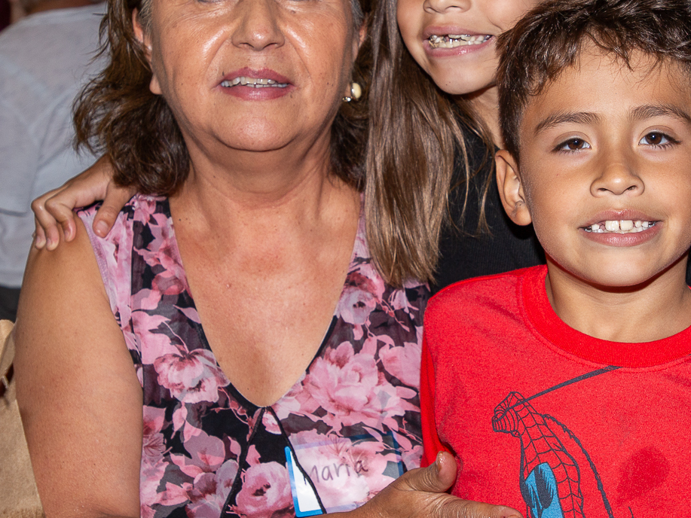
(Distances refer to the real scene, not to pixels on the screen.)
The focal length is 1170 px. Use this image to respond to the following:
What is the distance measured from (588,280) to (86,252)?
2.04 ft

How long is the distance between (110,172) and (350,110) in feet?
1.10

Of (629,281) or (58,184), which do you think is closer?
(629,281)

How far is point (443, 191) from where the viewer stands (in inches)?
60.9

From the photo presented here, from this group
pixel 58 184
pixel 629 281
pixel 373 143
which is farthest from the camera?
pixel 58 184

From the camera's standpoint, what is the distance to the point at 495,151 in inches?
61.4

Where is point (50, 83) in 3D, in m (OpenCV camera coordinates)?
(-0.62, -0.37, 2.51)

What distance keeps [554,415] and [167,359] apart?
49 centimetres

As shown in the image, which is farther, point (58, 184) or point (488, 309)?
point (58, 184)

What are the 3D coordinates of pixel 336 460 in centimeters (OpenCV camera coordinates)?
(-1, 24, 141)

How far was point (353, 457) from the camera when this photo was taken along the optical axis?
142 centimetres

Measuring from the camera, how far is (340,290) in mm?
1494

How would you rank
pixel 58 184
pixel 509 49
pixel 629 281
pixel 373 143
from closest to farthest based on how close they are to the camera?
pixel 629 281 → pixel 509 49 → pixel 373 143 → pixel 58 184

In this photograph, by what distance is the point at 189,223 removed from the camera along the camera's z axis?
59.3 inches

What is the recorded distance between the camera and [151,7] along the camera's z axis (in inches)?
56.2

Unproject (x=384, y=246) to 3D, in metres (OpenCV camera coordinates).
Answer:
(0.05, -0.02, 1.47)

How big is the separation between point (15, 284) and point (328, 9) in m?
1.42

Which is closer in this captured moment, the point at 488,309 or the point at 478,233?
the point at 488,309

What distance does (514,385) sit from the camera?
46.7 inches

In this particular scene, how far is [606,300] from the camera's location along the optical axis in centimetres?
119

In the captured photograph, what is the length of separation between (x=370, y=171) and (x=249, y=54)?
9.8 inches

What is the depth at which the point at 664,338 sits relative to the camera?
1.16m

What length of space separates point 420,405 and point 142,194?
441 mm
